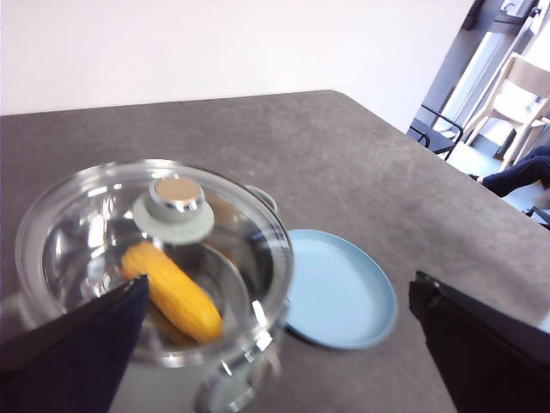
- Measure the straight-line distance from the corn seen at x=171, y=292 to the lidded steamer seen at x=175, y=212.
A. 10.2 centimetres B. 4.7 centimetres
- A
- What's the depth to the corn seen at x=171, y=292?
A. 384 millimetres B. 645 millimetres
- A
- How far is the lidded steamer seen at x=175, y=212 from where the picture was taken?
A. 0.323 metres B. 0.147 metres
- A
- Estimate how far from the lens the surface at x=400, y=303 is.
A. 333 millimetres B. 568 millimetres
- B
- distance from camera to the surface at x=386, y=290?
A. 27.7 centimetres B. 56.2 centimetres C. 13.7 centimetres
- B
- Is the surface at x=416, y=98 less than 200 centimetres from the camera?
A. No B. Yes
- B
